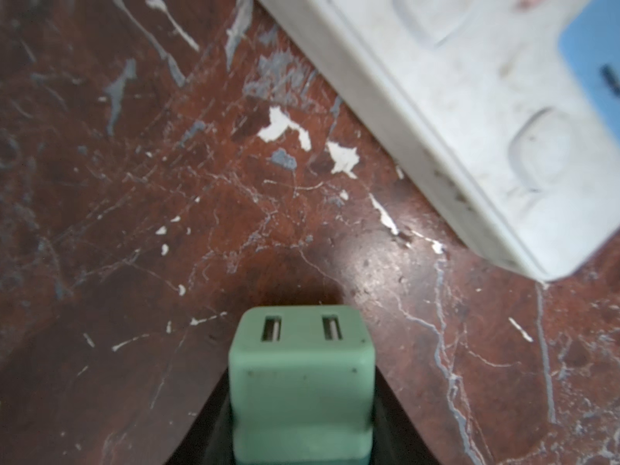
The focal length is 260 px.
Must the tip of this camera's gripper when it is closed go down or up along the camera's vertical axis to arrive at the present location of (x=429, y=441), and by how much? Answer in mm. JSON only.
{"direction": "down", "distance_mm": 35}

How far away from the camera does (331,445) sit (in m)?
0.072

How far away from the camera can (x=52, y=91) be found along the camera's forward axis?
0.078m

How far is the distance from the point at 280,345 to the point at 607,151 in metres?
0.094

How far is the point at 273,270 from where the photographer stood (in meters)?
0.094

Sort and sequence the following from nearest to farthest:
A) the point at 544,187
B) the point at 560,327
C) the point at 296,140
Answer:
the point at 544,187 < the point at 296,140 < the point at 560,327

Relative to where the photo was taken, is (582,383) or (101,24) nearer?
(101,24)

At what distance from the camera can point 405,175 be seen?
9.2cm

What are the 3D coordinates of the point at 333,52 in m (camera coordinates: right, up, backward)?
(0.006, 0.040, -0.062)

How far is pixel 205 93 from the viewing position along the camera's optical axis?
81 millimetres

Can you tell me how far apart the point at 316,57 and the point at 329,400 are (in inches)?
3.46

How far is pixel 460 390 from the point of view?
11.1 centimetres

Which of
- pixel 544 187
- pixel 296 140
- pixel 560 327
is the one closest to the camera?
pixel 544 187

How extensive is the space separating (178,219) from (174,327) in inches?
1.48

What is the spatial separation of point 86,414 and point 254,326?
81 millimetres

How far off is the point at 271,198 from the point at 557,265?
83 millimetres

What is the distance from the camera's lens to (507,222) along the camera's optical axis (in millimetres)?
65

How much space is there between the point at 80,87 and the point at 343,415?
11.7 cm

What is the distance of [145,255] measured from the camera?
0.294ft

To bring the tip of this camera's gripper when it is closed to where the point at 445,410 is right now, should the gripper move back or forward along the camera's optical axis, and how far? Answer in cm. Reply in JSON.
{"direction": "forward", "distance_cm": 1.8}

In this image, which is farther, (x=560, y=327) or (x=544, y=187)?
(x=560, y=327)

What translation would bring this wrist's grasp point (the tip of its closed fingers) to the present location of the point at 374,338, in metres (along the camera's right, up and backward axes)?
(0.027, 0.011, -0.009)

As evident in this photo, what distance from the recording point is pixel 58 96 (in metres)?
0.078

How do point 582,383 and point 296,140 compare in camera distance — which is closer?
point 296,140

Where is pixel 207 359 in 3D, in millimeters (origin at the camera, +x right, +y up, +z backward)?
(-39, -45, -99)

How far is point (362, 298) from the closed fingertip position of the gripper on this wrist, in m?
0.035

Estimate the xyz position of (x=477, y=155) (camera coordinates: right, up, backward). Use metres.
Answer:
(0.039, 0.017, -0.061)
